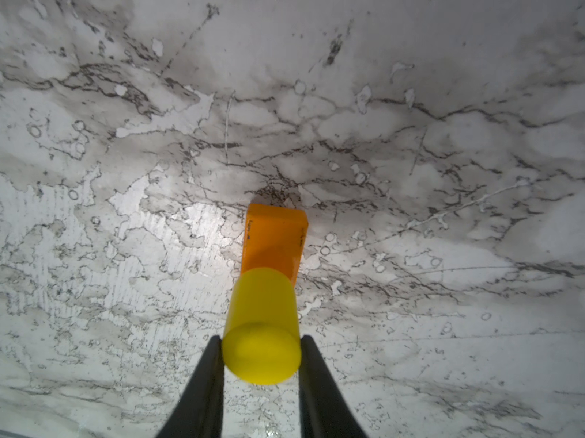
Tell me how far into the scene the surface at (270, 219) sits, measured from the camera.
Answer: 0.11m
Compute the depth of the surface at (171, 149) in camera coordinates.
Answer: 0.11m
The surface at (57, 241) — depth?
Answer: 0.12m
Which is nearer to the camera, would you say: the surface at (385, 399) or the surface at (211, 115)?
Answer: the surface at (211, 115)
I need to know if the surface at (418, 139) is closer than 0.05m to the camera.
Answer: no
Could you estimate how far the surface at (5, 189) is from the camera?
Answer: 0.11m
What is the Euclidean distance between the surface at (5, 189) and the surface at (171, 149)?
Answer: 0.09m
